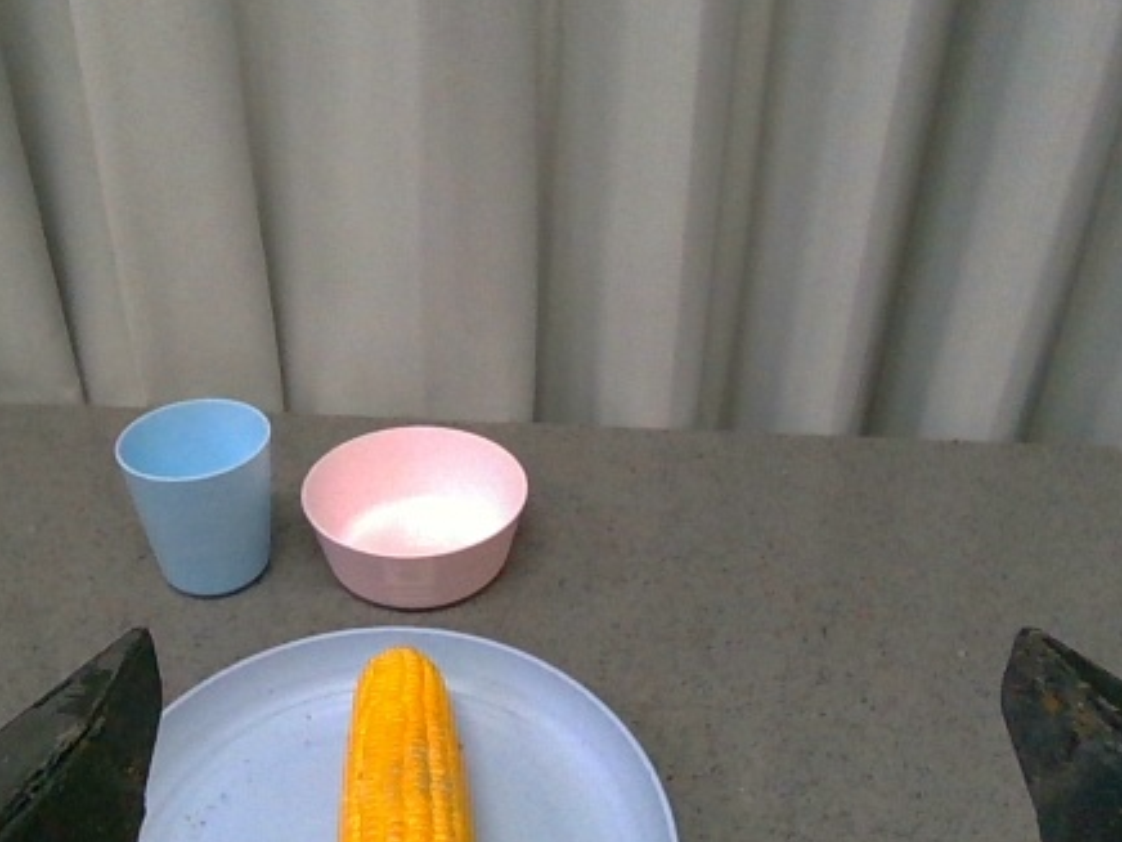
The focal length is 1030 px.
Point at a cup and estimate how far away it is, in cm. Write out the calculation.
Pixel: (214, 436)
Opposite edges: (191, 400), (199, 593)
Size in pixels = √((199 - 191)² + (593 - 400)²) = 193 px
Physical size ≈ 10.5 cm
Distance = focal length · physical size / size in pixels = 1030 · 10.5 / 193 = 56.0 cm
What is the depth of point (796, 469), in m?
0.650
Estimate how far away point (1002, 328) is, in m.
0.647
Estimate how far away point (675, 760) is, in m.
0.447
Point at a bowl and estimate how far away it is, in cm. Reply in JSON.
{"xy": [415, 503], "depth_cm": 60.7}
